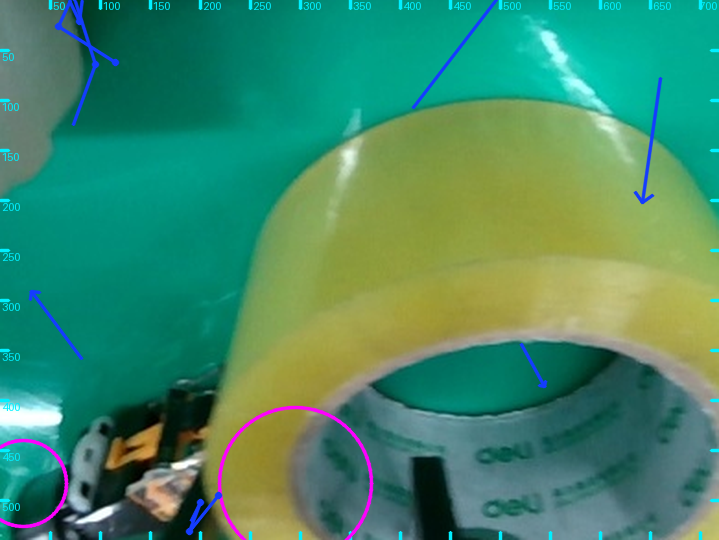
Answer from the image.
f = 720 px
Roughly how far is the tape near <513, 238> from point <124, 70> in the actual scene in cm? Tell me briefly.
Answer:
Around 8 cm.
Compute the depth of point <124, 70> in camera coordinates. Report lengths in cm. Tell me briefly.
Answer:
I'd say 13 cm.
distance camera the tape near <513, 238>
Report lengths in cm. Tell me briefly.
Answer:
It's roughly 10 cm from the lens.
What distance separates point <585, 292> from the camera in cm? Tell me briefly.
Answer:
Roughly 10 cm from the viewpoint.
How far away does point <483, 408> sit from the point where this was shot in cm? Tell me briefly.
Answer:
The camera is 19 cm from point <483, 408>.
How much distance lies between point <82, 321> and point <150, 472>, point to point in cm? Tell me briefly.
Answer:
Straight line: 4 cm.
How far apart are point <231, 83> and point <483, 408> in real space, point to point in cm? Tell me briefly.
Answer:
It comes to 11 cm.
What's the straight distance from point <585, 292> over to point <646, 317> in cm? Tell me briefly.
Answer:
They're about 1 cm apart.
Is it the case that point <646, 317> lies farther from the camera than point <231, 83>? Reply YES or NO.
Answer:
NO
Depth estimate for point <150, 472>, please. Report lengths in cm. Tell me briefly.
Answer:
About 16 cm.
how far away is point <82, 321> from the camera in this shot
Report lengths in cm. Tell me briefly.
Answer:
That's 17 cm.
